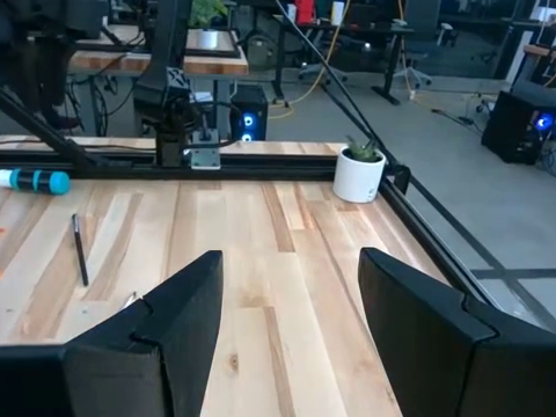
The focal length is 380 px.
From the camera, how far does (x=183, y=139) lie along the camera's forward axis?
24.38 inches

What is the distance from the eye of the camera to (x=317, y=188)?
2.192 ft

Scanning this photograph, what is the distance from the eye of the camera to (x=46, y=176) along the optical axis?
0.56 m

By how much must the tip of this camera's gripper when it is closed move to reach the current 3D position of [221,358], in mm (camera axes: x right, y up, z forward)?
(-60, -124, 246)

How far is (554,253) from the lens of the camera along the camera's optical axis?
84.66 inches

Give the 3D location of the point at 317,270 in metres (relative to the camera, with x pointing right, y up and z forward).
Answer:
(0.050, -0.078, 0.479)

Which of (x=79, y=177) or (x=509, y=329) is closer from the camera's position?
(x=509, y=329)

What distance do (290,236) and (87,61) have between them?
1356 millimetres

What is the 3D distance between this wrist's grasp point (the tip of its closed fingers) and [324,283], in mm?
363

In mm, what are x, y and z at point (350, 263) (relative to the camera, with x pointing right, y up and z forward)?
(94, -72, 497)

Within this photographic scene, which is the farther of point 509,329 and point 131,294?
point 131,294

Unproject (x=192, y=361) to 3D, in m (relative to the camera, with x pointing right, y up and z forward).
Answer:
(-0.018, -0.031, 0.077)

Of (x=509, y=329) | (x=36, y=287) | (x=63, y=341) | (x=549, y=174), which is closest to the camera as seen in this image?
(x=509, y=329)

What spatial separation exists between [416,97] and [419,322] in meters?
5.16

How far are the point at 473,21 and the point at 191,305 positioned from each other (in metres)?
5.54

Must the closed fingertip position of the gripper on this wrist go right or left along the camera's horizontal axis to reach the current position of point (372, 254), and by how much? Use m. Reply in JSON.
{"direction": "right", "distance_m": 0.018}

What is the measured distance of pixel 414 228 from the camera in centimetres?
57.0

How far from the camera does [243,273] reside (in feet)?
1.51

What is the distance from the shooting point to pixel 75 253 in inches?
18.18

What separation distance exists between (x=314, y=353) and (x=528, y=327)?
0.33 m

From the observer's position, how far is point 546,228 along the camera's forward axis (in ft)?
7.75

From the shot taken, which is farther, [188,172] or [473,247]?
[473,247]

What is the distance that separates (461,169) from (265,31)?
2.90 metres

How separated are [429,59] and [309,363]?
5243mm

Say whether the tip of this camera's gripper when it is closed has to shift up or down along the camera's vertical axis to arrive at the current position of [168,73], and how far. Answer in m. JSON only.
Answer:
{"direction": "up", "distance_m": 0.223}

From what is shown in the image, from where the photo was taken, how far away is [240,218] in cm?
56.4

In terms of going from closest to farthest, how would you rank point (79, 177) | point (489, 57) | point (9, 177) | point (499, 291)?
1. point (9, 177)
2. point (79, 177)
3. point (499, 291)
4. point (489, 57)
